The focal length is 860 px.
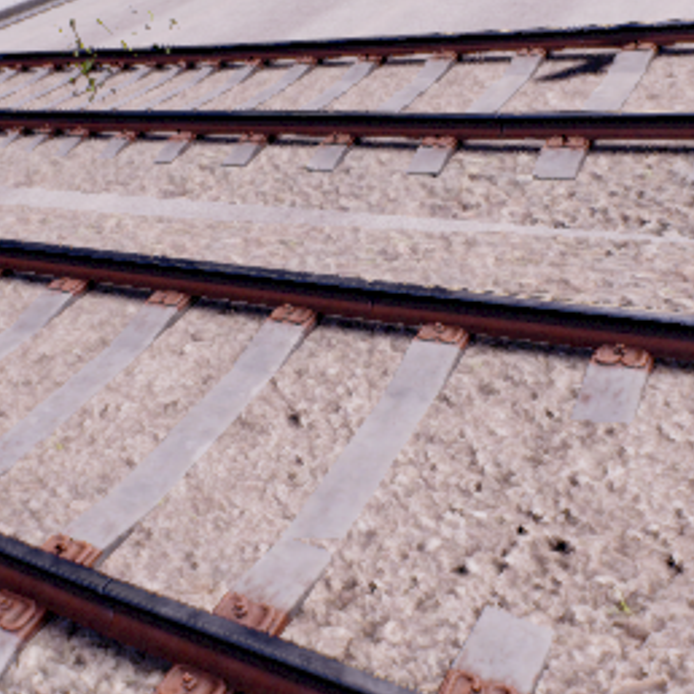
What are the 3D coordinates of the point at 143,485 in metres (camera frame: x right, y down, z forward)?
(-0.93, 0.61, 4.02)

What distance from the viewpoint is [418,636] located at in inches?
120

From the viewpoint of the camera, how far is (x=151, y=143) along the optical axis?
812cm

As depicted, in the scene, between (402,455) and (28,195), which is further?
(28,195)

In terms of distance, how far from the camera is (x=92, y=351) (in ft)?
16.9

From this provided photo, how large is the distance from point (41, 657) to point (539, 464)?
80.6 inches

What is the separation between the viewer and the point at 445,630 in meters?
3.04

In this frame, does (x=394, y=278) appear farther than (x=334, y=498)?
Yes

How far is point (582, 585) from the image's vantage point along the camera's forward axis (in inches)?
121

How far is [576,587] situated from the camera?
10.1 ft

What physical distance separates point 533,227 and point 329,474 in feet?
8.19

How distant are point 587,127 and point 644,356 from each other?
2650 millimetres

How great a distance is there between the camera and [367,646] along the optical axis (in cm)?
306

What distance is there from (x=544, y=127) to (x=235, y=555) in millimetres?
4000

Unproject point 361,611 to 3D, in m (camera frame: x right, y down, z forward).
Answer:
(0.05, 0.92, 3.18)

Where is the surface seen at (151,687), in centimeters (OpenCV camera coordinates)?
(-67, 115, 310)

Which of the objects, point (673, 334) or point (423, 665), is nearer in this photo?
point (423, 665)

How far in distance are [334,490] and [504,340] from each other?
1218 millimetres

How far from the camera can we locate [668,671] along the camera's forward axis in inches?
108

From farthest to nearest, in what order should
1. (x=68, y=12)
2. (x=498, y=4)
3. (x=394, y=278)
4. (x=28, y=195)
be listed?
(x=68, y=12), (x=498, y=4), (x=28, y=195), (x=394, y=278)

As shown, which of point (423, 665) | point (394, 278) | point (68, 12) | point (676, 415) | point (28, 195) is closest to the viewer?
point (423, 665)

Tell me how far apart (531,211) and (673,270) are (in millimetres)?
1245

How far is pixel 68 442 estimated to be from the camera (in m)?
4.44
